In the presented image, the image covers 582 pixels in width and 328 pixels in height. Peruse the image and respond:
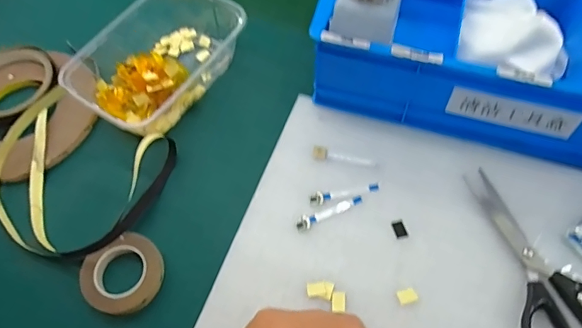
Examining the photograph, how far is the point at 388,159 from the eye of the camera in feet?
1.286

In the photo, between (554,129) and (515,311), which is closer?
(515,311)

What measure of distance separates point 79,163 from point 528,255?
39.6 centimetres

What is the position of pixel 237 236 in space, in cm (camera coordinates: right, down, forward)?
(-4.4, 6.0, 36.3)

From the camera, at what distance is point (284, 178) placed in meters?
0.387

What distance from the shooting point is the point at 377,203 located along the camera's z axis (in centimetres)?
37.2

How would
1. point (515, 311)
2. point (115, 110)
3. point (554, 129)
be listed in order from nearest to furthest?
1. point (515, 311)
2. point (554, 129)
3. point (115, 110)

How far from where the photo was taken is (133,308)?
1.110 feet

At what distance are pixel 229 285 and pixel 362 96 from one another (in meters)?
0.202

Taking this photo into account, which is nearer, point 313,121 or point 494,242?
point 494,242

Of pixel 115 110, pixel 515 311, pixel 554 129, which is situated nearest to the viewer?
pixel 515 311

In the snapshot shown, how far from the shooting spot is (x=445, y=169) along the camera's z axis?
1.256 feet

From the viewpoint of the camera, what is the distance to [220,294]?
1.117 feet

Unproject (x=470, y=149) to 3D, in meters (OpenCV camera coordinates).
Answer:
(0.159, -0.013, 0.392)

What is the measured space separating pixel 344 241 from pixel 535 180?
0.170 m

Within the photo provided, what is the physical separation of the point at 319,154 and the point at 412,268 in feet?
0.408

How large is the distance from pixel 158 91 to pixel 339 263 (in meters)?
0.226

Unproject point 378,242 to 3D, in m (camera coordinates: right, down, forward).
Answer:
(0.071, 0.063, 0.356)

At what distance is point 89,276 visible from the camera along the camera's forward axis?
0.351 m

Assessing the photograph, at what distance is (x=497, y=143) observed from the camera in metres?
0.390

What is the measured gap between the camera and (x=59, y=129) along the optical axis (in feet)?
1.396

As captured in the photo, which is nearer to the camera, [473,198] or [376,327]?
[376,327]

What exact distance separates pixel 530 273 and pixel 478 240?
0.042 meters
